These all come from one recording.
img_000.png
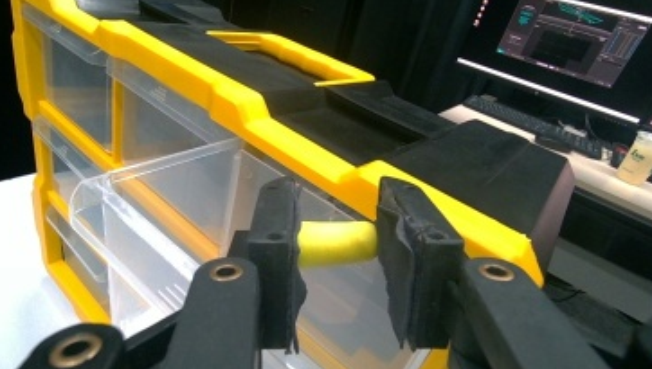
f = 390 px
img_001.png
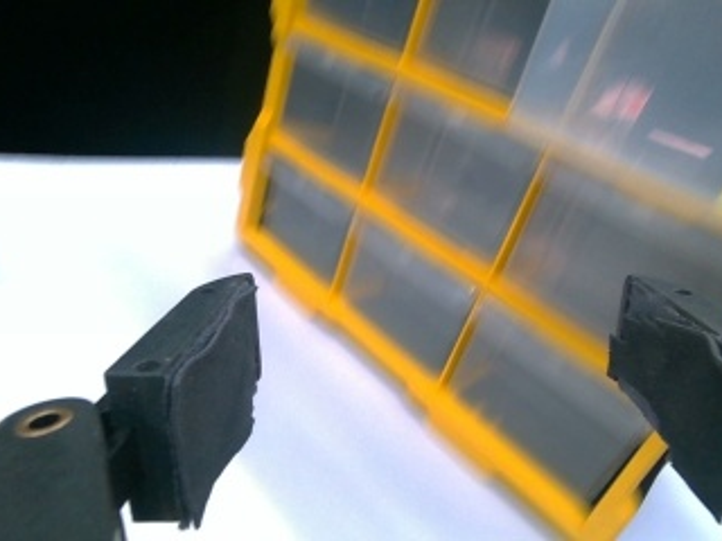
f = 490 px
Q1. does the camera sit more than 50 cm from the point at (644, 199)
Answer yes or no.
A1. No

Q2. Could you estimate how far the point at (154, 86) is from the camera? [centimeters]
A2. Around 105.8 cm

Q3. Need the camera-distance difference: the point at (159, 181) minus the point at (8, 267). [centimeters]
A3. Around 19.2 cm

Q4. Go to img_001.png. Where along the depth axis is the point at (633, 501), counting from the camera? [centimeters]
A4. Around 25.1 cm

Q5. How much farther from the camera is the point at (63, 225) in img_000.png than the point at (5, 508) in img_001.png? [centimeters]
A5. 31.0 cm

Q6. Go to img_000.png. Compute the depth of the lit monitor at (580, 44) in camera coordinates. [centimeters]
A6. Around 129.8 cm

